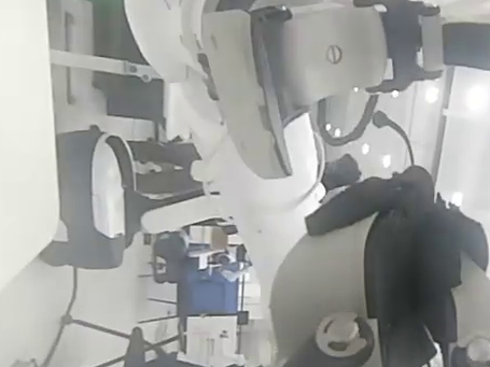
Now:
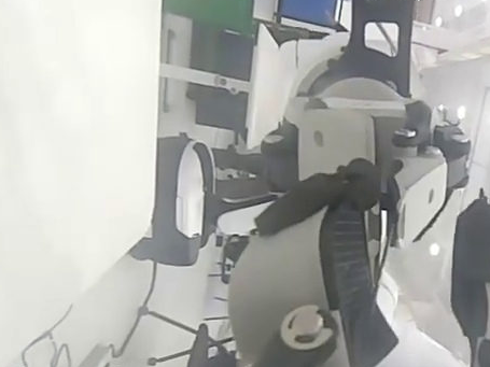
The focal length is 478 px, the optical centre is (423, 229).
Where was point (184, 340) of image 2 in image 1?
[117, 346]
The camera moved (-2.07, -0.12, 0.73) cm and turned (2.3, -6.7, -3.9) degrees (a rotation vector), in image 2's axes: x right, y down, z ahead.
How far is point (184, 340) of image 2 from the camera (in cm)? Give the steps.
Match in image 1: (117, 346)
Lens distortion: small
With the camera's turn undone = (117, 346) rotated by (-2.3, 6.7, 3.9) degrees = (181, 340)
Disparity in x = 181 - 184 = -3 px, too small to triangulate
Depth by eye ~ 334.1 cm
